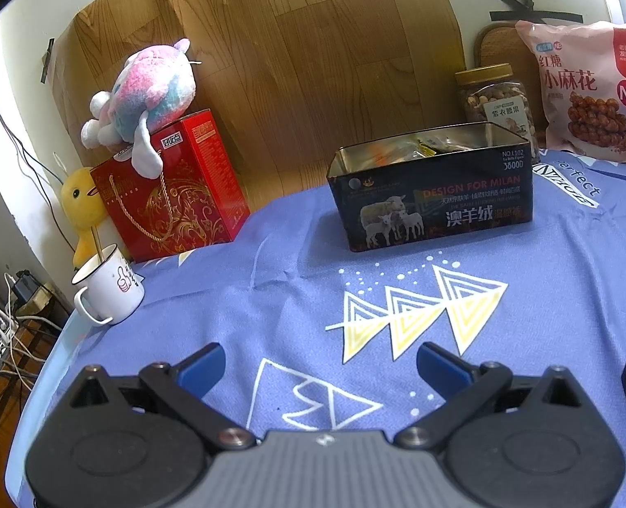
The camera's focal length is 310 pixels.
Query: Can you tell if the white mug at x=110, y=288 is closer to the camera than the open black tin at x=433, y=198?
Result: nope
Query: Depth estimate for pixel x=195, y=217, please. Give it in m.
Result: 0.427
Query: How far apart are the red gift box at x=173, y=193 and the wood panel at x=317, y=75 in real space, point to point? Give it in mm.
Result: 279
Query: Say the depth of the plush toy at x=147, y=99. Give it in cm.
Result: 30.9
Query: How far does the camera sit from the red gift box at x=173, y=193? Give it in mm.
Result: 408
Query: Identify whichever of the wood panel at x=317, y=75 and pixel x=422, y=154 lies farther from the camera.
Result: wood panel at x=317, y=75
